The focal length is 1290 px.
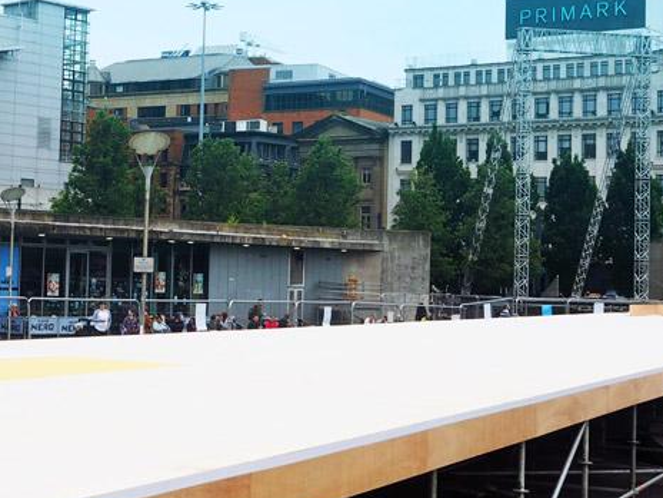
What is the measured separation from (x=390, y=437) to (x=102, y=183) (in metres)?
72.5

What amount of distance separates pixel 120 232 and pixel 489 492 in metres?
32.5

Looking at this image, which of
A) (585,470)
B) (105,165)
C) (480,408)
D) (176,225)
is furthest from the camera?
(105,165)

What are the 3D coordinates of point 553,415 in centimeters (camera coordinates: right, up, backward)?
(200, -150, -1159)

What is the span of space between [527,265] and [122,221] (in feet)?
121

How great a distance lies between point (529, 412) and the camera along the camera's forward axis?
10.9 meters

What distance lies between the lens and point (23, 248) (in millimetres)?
48403

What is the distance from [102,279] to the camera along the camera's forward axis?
1997 inches

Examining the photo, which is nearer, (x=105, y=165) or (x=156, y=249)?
(x=156, y=249)

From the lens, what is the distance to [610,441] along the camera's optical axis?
24.3 m

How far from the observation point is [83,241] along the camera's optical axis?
50.0m

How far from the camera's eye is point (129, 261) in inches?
2027

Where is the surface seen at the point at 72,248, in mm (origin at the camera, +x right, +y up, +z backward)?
(-10027, 26, -49653)

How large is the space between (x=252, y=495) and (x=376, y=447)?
1.57 meters

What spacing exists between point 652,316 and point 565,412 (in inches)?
1005

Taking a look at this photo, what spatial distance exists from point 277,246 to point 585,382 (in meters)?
40.9

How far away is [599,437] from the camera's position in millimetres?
22696

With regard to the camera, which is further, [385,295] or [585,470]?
[385,295]

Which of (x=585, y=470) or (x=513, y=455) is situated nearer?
(x=585, y=470)

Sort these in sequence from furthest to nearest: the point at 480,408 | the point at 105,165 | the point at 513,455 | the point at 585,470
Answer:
the point at 105,165 > the point at 513,455 > the point at 585,470 > the point at 480,408

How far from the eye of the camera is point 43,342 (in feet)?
54.9

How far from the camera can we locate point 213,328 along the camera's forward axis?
1402 inches

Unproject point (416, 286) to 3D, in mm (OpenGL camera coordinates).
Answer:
(3856, -1725, -58558)
